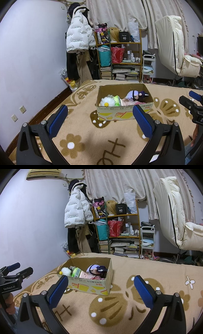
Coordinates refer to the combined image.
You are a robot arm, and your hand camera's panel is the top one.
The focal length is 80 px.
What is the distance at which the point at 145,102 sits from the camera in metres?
0.322

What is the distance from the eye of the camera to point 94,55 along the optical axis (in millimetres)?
1347

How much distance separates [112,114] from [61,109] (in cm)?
26.1

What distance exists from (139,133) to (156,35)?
1288 mm

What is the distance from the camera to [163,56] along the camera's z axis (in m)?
0.774

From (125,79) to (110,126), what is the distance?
1066 mm

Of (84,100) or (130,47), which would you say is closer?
(84,100)

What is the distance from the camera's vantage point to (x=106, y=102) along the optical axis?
0.284 m

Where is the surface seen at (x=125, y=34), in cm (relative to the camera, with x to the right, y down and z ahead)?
(36.7, -70.1, 94.0)

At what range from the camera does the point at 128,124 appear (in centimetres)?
30.3

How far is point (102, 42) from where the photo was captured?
1.088 meters

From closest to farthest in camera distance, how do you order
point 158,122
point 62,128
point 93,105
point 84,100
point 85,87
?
point 158,122 < point 62,128 < point 93,105 < point 84,100 < point 85,87

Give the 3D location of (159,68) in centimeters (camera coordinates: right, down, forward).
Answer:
(113.4, -27.4, 117.7)

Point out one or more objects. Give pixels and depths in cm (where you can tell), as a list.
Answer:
- white fluffy flower toy (108, 102): 29.2 cm
- wall (32, 63)
- patterned blanket (88, 139): 26.1 cm
- shelf (127, 64): 113.5 cm
- purple-haired plush doll (136, 96): 31.9 cm
- open cardboard box (127, 114): 30.4 cm

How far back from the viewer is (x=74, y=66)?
113.0 cm

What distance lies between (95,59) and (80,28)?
620 mm

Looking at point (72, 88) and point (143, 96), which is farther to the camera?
point (72, 88)

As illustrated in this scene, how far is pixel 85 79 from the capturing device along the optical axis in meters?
1.326
